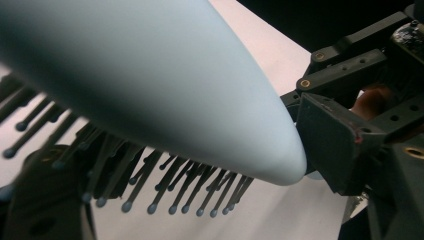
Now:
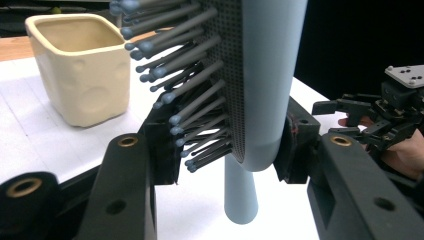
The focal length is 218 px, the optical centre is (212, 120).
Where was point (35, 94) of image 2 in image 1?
out of view
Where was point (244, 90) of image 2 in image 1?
moved
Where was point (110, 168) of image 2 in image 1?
on the gripper
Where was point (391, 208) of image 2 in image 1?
on the gripper
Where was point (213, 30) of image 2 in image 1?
moved
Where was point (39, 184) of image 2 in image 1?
on the gripper
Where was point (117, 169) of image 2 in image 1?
on the gripper
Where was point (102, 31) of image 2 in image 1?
out of view
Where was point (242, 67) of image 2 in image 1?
moved
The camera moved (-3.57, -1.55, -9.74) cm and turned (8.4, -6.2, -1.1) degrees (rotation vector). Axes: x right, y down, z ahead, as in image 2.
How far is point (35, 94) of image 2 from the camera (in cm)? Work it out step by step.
Match in image 1: out of view, so can't triangulate
Depth by eye ≈ 29.0 cm
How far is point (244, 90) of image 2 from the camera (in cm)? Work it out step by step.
Match in image 1: it moved, so can't triangulate
Depth by eye ≈ 7.2 cm
